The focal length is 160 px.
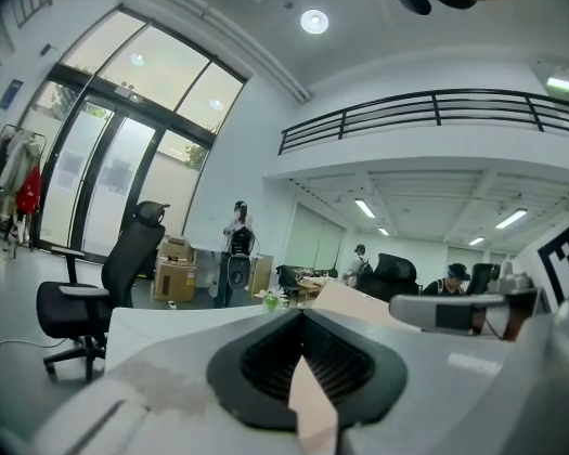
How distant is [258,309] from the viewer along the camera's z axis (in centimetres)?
70.6

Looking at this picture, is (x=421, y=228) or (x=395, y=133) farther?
(x=421, y=228)

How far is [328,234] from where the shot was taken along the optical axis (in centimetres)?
541.3

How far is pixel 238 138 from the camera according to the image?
9.927 ft

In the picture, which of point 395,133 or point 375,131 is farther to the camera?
point 375,131

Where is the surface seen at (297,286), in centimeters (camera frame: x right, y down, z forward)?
(28.5, 135.4, 360.0)

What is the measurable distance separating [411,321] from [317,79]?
463.6cm

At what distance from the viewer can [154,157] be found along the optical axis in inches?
90.20

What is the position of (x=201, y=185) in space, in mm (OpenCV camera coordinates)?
(-1495, -738, 2735)

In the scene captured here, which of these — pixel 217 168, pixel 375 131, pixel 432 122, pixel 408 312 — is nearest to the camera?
pixel 408 312

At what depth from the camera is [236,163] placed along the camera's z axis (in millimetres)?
3059

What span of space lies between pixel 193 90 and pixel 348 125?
3013 millimetres

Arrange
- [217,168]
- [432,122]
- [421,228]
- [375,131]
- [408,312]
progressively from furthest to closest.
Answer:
[421,228]
[217,168]
[375,131]
[432,122]
[408,312]

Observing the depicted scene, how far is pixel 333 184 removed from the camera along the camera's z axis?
11.428 feet

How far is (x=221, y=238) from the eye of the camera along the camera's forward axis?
298.2 cm

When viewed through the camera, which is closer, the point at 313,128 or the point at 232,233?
the point at 232,233

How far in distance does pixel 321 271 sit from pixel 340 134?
4.23m

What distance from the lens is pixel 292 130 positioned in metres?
3.50

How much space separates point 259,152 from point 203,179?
1.32m

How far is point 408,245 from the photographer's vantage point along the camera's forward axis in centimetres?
448.2

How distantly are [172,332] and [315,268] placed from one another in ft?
16.55

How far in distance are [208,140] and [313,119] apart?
2.13 meters

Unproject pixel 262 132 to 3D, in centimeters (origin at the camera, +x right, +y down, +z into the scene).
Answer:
(-50.7, -209.8, 332.3)
